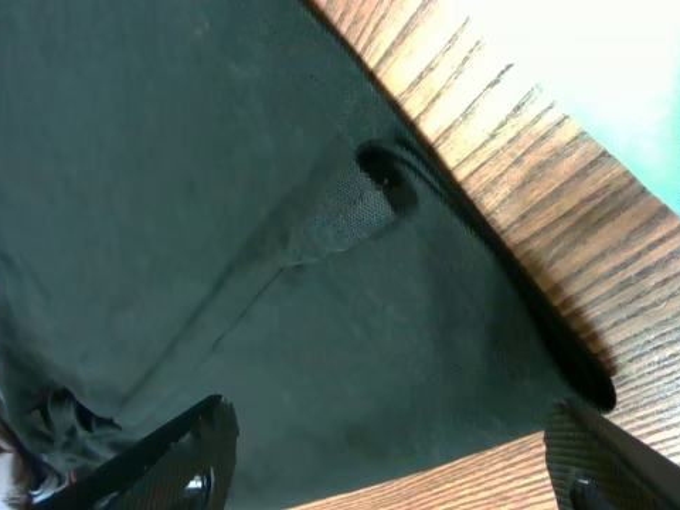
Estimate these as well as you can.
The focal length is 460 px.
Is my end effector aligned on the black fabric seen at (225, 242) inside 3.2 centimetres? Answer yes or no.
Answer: no
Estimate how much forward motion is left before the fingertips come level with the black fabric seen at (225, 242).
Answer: 11.8 centimetres
